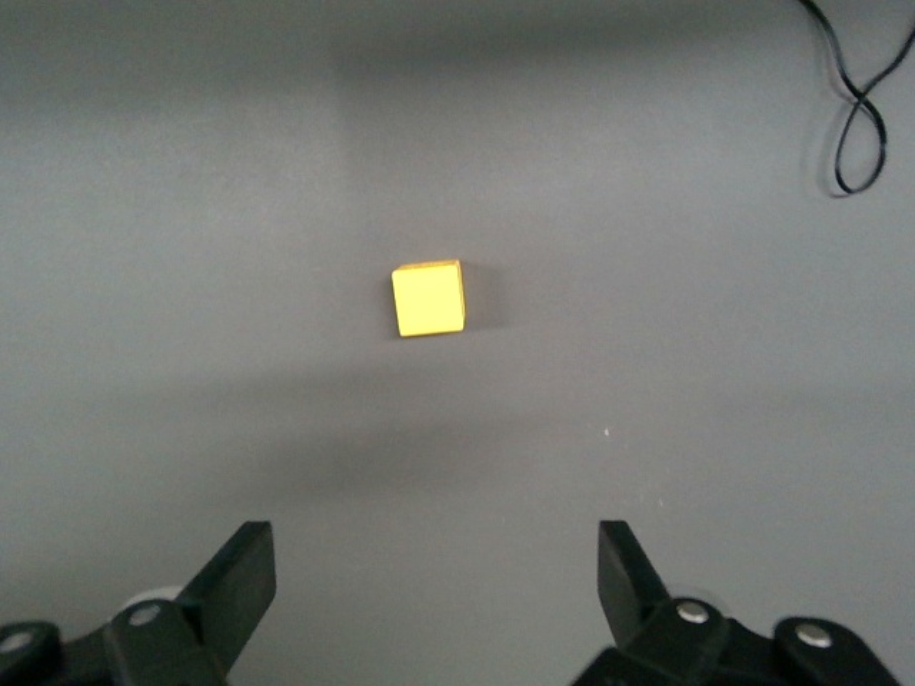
Edge to edge, the block spans 5.2 centimetres.
The estimated depth of the block from the camera is 42.2 centimetres.
